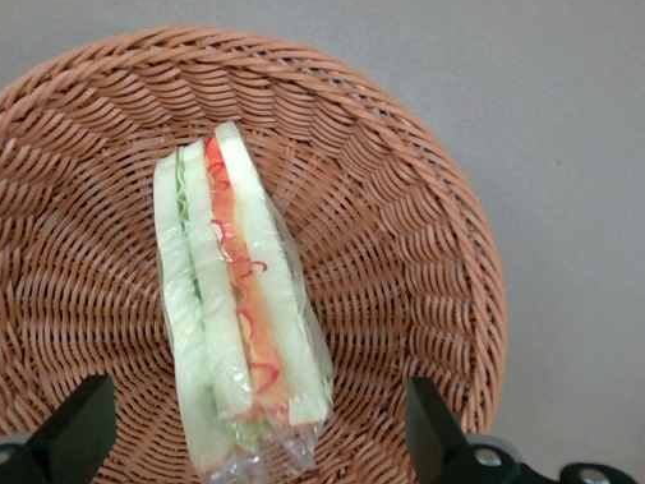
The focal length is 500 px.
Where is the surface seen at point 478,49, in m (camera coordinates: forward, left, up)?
(0.274, -0.086, 0.107)

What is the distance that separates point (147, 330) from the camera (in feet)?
0.90

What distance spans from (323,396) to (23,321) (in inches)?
7.73

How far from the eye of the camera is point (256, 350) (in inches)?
6.75

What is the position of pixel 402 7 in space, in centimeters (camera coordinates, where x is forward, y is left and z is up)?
(26.8, -4.4, 12.8)

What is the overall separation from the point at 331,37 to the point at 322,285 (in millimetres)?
136

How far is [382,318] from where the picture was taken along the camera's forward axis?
0.28 m

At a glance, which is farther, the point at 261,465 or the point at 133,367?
the point at 133,367

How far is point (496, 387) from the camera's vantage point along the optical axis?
0.24 m

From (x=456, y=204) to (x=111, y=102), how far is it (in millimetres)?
171

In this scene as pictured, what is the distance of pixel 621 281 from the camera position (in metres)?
0.30

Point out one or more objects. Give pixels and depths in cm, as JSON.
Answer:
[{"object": "wrapped sandwich", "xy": [238, 309], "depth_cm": 18.0}]

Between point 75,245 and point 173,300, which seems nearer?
point 173,300

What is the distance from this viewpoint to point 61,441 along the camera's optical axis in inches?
4.50

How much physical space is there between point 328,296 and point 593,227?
16.1 cm

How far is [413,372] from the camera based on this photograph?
28.1 centimetres

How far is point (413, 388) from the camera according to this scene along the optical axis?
14.0cm
